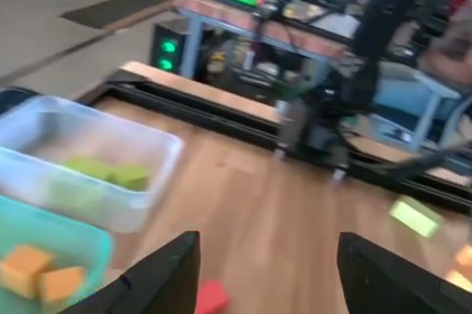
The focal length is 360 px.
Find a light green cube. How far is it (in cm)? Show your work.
Position in the image: (410, 212)
Edges: (395, 203), (436, 229)
Span in the image = sqrt((436 - 395)^2 + (229 - 203)^2) = 49 px
Real span ≈ 6.9 cm
Distance from the camera = focal length * real span / span in the image = 360 * 6.9 / 49 = 50.7 cm
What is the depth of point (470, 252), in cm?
50.8
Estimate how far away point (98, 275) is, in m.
0.285
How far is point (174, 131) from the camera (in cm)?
59.9
